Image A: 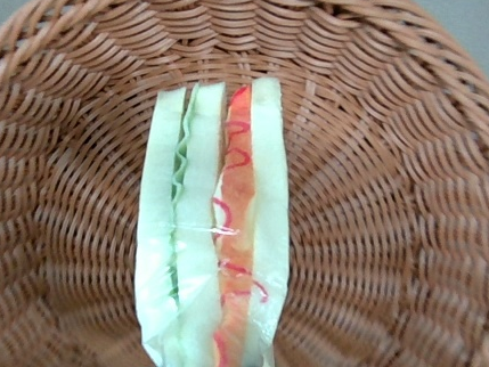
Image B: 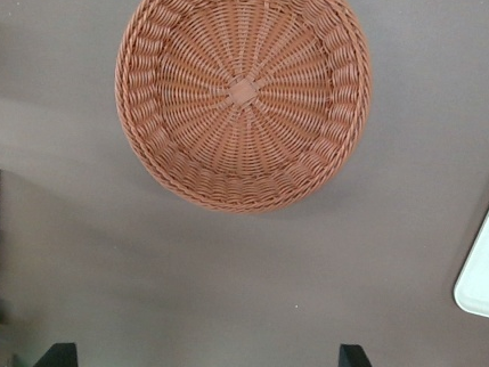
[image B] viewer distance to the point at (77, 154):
59.8 cm
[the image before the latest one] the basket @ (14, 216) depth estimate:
23.4 cm
